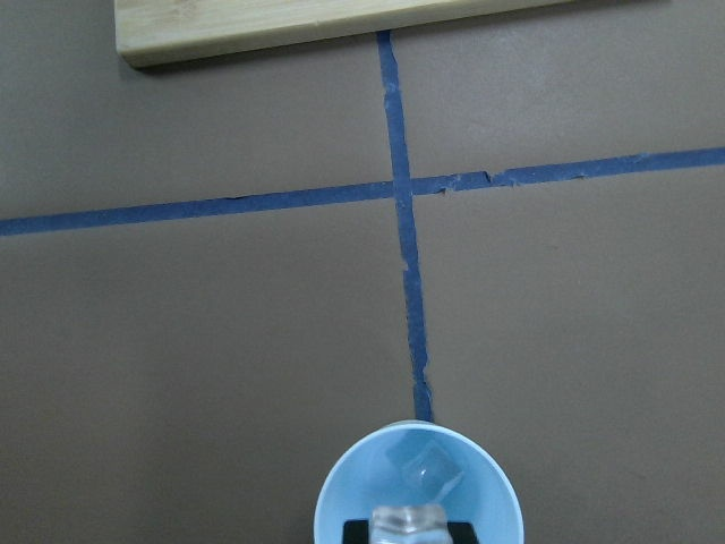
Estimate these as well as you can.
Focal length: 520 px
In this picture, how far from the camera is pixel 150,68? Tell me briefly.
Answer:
Looks like 0.316 metres.
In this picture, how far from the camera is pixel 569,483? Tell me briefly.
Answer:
Looks like 0.271 metres.
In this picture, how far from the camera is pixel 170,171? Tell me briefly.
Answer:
Looks like 0.306 metres.
